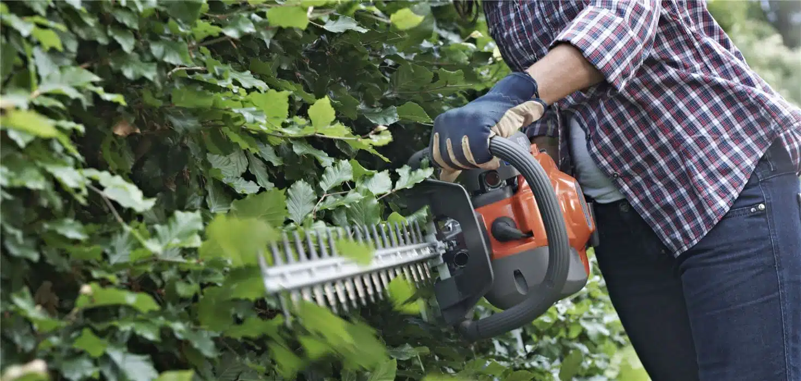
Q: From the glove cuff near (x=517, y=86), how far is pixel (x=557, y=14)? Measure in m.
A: 0.23 m.
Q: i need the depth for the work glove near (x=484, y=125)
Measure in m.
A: 1.46 m.
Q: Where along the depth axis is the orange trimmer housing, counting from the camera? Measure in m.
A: 1.54 m.
